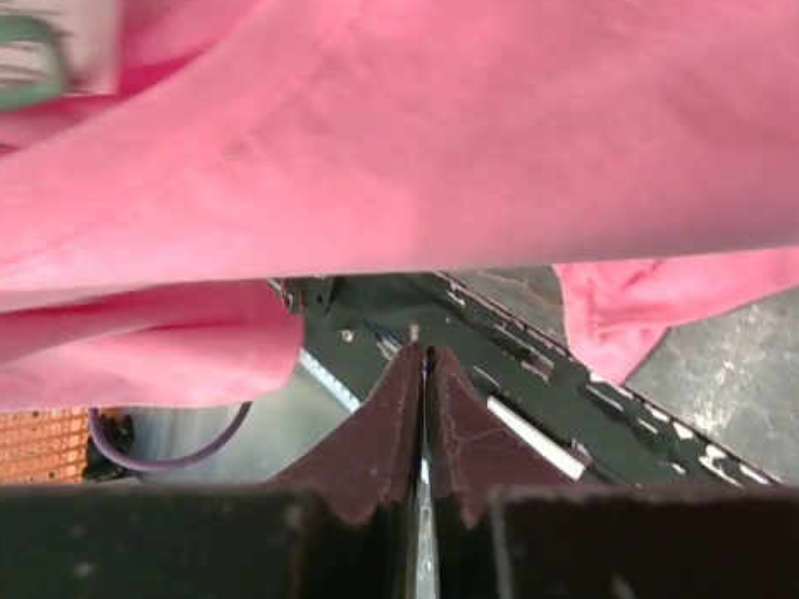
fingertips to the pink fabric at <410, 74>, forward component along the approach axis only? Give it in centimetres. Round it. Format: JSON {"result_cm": 3}
